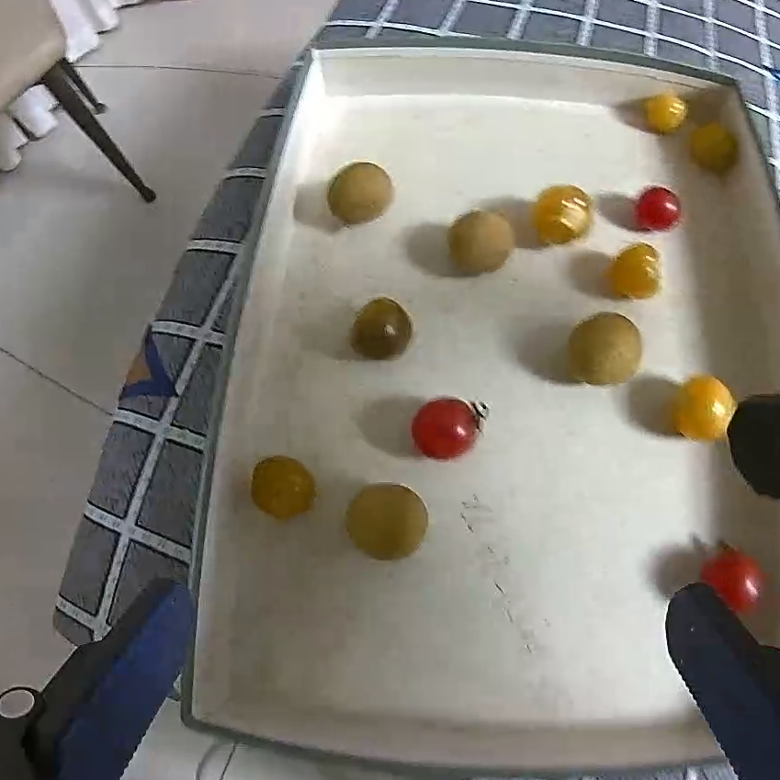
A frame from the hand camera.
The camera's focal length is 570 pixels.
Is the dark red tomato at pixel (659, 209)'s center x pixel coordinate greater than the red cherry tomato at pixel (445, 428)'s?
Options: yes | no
yes
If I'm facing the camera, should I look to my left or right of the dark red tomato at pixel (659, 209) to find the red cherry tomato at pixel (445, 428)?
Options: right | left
right
